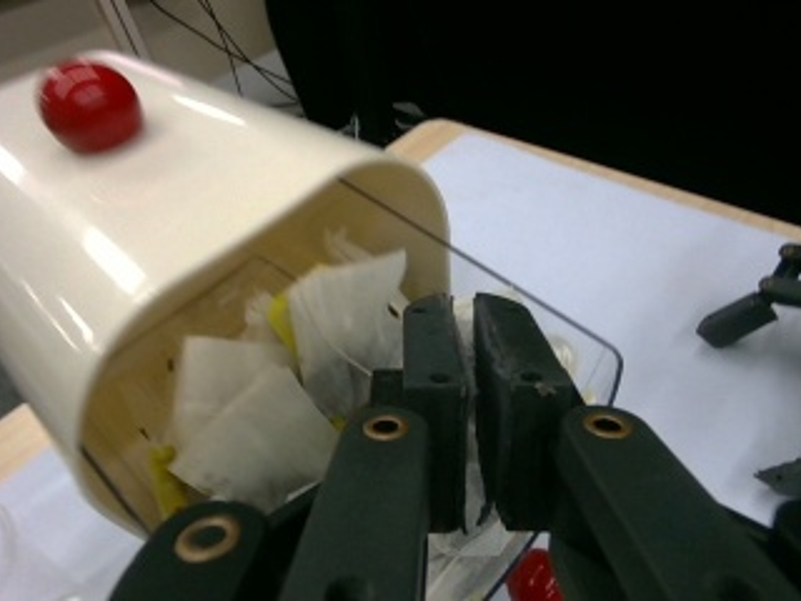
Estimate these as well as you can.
If a person has spotted the lid knob, is looking rightward in the picture the right advice for finding the packet near 356,306?
yes
From which side of the photo should a sideways-moving cover start so that the lid knob stays visible longer than the packet near 356,306, right or left?
right
If y coordinates were measured upward from the bottom edge of the photo, which of the lid knob or the packet near 356,306 would have the larger y?
the lid knob
